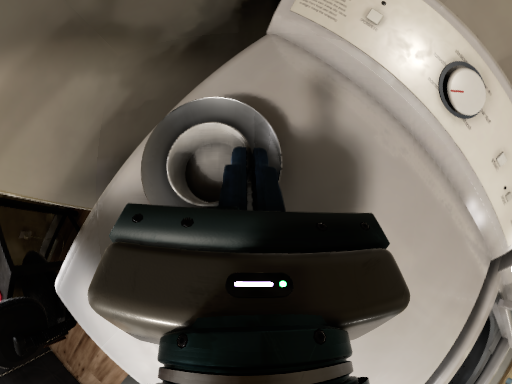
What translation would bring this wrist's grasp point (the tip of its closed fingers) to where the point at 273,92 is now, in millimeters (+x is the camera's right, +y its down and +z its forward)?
(28, -101, 78)

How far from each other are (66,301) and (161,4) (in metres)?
0.479

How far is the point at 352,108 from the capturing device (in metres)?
0.241

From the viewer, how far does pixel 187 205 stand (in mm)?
184

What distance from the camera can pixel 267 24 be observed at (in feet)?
1.469

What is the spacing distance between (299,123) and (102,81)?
0.308m

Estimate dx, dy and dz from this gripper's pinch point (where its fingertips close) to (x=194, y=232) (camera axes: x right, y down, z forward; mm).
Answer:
(-16, 41, -94)

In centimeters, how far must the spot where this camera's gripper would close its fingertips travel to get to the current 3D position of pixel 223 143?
5.4

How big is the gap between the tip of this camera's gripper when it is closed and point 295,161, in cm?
8.1

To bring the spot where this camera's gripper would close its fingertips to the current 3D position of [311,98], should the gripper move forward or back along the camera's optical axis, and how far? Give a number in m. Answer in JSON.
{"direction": "forward", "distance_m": 0.079}

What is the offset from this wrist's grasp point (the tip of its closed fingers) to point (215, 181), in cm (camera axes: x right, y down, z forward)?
(-3.4, 1.7, 3.5)

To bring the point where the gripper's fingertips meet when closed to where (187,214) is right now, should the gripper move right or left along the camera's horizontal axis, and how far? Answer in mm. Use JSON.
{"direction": "left", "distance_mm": 20}

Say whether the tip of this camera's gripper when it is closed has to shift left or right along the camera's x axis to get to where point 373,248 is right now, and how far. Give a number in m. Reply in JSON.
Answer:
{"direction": "right", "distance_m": 0.052}

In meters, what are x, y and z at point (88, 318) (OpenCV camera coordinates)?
(-0.237, 0.179, 0.178)

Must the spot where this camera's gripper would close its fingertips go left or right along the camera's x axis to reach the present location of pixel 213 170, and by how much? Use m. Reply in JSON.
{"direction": "left", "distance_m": 0.037}

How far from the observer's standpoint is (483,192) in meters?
0.191

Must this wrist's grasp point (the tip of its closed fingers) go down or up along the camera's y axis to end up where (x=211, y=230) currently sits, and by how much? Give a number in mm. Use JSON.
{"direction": "down", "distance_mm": 40}

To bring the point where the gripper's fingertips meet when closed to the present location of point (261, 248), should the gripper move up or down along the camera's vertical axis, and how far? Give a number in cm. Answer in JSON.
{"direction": "down", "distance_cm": 4.6}

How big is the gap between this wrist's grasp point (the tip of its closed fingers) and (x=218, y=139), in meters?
0.053

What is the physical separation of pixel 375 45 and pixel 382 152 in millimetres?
154
